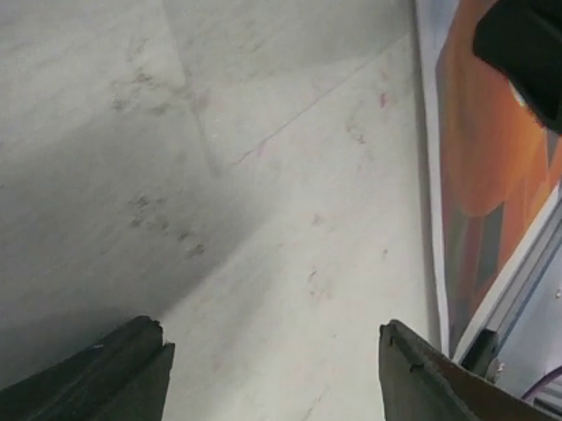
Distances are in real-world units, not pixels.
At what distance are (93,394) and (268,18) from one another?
0.108m

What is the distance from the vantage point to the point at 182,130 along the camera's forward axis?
14.7 cm

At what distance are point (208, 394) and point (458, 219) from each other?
0.188 meters

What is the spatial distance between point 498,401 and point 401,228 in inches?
6.89

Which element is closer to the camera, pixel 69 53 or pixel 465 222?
pixel 69 53

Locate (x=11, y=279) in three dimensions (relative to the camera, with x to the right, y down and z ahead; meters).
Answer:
(-0.054, 0.014, 0.118)

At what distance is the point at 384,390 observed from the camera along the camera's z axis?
0.139m

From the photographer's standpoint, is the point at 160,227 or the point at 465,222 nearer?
the point at 160,227

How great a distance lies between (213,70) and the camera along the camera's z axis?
0.494 feet

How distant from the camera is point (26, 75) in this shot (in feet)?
0.370

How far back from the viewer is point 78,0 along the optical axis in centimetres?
11.8

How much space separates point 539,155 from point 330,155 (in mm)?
266

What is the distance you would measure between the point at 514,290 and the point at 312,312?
0.955 ft

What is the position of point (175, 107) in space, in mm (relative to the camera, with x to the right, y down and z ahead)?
(-25, -24, 143)

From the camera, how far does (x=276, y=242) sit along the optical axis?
0.188 metres

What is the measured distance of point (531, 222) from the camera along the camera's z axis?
44.2 cm

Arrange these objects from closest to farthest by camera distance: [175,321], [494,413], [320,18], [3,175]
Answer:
[494,413] → [3,175] → [175,321] → [320,18]

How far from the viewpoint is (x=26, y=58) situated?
11.2 centimetres

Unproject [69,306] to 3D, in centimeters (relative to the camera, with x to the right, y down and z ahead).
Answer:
(-4.7, 2.2, 13.1)

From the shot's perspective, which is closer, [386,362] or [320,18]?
[386,362]

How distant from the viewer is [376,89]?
216 millimetres

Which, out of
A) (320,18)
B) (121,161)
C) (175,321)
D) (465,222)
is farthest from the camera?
(465,222)

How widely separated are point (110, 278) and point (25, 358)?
0.026 meters
